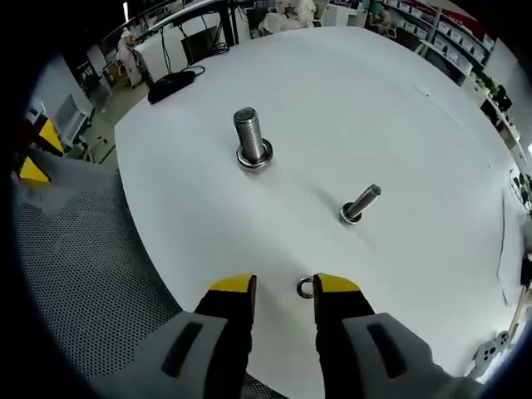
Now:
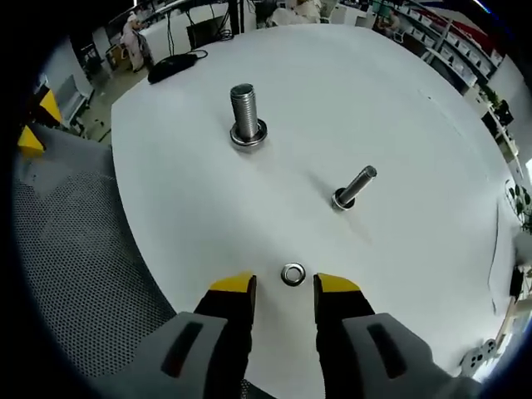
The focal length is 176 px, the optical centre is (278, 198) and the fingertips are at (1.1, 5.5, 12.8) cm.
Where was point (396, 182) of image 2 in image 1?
[400, 189]
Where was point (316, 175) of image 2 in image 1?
[325, 192]
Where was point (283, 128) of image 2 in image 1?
[287, 145]
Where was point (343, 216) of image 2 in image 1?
[351, 229]
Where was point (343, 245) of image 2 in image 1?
[352, 257]
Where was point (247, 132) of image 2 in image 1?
[253, 155]
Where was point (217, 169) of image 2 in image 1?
[226, 192]
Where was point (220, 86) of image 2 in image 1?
[220, 104]
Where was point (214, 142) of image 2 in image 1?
[220, 164]
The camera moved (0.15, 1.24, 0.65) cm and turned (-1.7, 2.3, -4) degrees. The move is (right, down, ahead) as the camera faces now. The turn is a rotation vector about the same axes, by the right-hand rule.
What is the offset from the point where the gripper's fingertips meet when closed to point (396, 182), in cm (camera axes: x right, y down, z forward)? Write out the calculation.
In image 1: (400, 189)
Lens distortion: too large to triangulate
Estimated depth ≈ 16.3 cm
Right of the camera ≈ 13.0 cm
Down from the camera ≈ -1.8 cm
From the fingertips = (right, down, depth) - fingertips = (13.0, -1.8, 16.3) - (1.1, 5.5, 12.8) = (11.9, -7.3, 3.5) cm
Would the fingertips close on that exact spot? no
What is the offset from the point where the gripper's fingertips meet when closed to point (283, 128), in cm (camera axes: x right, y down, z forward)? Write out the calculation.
In image 1: (287, 145)
Lens distortion: too large to triangulate
Estimated depth ≈ 18.0 cm
Right of the camera ≈ 0.5 cm
Down from the camera ≈ -7.6 cm
From the fingertips = (right, down, depth) - fingertips = (0.5, -7.6, 18.0) - (1.1, 5.5, 12.8) = (-0.6, -13.1, 5.2) cm
Would the fingertips close on that exact spot? no
